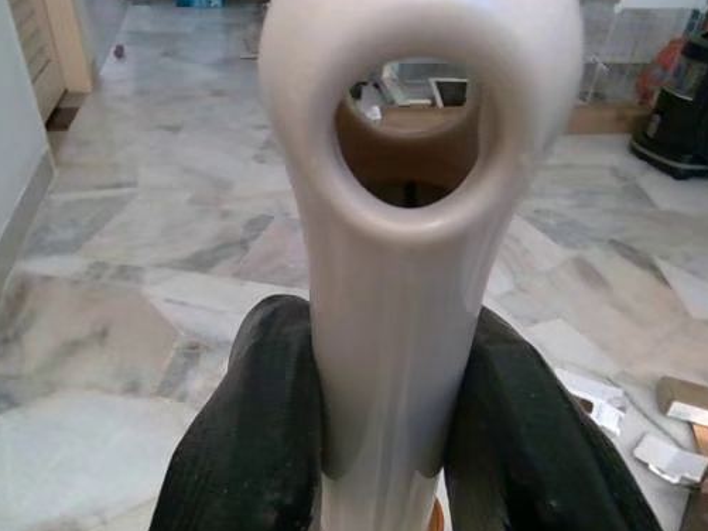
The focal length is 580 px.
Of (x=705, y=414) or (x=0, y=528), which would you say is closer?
(x=0, y=528)

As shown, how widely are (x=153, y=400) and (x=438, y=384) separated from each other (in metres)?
1.02

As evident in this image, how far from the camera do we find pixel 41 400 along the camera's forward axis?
97.9cm

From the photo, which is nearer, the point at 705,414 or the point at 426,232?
the point at 426,232

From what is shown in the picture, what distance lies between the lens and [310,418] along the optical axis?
0.218ft

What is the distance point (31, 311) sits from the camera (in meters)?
1.17

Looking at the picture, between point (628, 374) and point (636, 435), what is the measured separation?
0.16 meters

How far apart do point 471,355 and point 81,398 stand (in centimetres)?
106.2

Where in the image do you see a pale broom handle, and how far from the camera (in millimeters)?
[390,304], 63 millimeters

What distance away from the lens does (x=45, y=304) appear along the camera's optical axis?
3.905 ft

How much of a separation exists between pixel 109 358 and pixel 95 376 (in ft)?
0.17

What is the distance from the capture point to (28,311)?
3.839 feet

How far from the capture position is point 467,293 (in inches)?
2.59

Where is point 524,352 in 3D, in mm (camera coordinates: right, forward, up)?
(23, 75, -12)

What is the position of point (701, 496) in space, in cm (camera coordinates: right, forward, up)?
(55.3, 90.2, -36.8)

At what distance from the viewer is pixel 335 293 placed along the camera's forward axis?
0.07 m

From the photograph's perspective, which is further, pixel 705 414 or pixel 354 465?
pixel 705 414

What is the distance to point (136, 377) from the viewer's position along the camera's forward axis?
1040 millimetres
